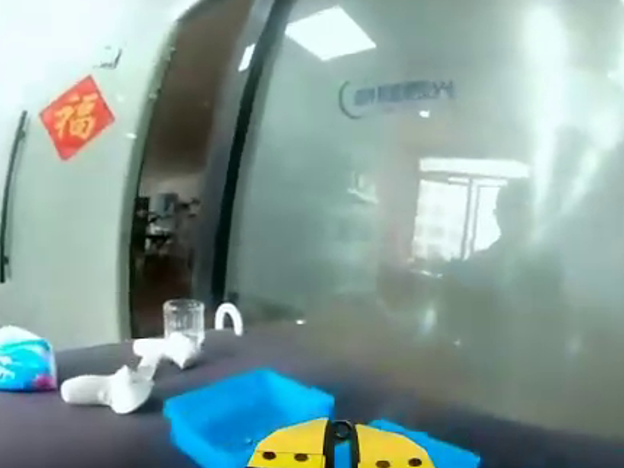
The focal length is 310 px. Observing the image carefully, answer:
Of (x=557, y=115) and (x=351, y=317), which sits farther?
(x=351, y=317)

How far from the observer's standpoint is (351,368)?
528 millimetres

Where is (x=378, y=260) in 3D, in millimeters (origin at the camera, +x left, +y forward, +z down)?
(-114, 519, 45)

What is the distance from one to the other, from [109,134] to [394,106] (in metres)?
1.41

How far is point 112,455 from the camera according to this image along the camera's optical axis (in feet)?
0.68

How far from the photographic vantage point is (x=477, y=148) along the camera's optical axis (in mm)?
422

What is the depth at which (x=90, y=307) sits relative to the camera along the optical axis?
1247 millimetres

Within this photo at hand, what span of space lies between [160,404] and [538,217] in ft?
1.93

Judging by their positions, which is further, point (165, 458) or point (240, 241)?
point (240, 241)

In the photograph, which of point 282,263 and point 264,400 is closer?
point 264,400

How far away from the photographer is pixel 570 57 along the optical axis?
0.31 metres

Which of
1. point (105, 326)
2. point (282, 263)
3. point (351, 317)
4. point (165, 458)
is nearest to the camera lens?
point (165, 458)

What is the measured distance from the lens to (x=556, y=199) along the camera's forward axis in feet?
1.12

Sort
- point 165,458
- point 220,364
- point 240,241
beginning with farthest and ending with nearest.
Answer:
point 240,241, point 220,364, point 165,458

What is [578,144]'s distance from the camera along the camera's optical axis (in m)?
0.32

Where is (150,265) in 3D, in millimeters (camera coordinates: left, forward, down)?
(826, 1415, 130)

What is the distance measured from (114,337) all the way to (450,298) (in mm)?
1619

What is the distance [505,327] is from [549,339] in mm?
73

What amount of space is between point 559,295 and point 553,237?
0.09 meters

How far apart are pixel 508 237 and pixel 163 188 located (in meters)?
1.28

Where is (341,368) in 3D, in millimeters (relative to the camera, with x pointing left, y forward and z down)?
(-50, 525, 246)

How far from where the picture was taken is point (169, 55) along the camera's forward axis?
4.496 feet

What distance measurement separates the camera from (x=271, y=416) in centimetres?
34.0
